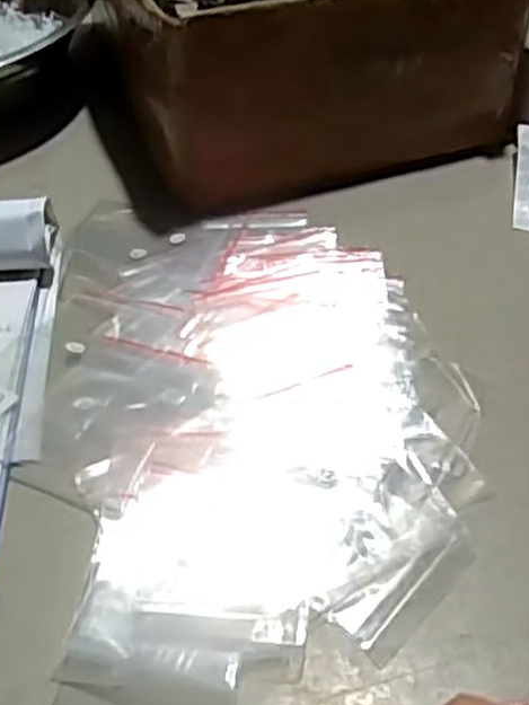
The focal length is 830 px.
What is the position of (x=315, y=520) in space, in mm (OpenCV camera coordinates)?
(23, 75, 372)

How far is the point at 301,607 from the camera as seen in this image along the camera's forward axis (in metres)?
0.34

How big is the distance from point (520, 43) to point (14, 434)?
406mm

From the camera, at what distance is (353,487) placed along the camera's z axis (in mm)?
384

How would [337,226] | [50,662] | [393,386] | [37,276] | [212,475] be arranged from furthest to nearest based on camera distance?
[337,226] → [37,276] → [393,386] → [212,475] → [50,662]

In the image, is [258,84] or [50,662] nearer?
[50,662]

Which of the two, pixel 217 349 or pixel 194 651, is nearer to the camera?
pixel 194 651

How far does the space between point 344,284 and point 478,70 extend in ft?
0.64

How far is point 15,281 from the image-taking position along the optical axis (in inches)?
18.65

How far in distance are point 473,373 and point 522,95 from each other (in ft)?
0.79

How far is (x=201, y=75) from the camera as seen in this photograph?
479 mm

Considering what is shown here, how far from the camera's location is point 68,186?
1.817 feet

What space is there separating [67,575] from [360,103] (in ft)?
1.11

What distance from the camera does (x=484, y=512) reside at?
374 mm

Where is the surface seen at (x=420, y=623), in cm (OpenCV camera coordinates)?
(6.4, 11.1, 34.0)

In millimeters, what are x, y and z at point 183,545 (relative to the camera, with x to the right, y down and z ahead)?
(-35, 84, 360)

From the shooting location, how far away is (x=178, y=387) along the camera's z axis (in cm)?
42.3

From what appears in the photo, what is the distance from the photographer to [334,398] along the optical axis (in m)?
0.42

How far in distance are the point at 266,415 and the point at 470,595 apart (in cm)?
12.8

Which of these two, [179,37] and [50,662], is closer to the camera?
[50,662]

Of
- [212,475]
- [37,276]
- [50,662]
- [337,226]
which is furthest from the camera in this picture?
[337,226]

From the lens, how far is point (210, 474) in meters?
0.39

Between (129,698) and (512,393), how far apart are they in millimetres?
238
